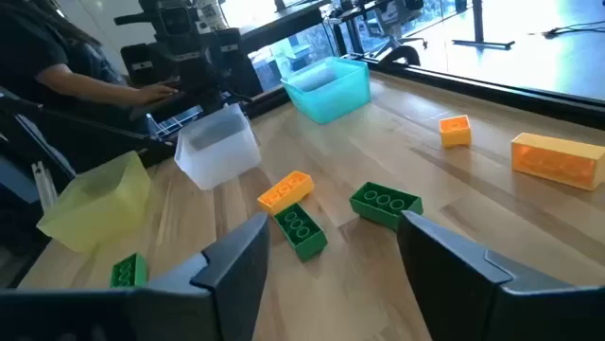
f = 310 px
### Plotting raw top-origin pixel (x, y) centers on a standard y-up chart, which point sits nearer the chart's top, the green block near (379, 202) or the orange-red block near (455, 127)?
the green block

### If the image were flipped horizontally, which would be further left, the green block near (379, 202) or the orange-yellow block near (565, 161)?
the orange-yellow block

### Suppose each object is pasted where the other one was. Is the green block near (379, 202) now to the left or right of the orange-yellow block near (565, 161)?
right

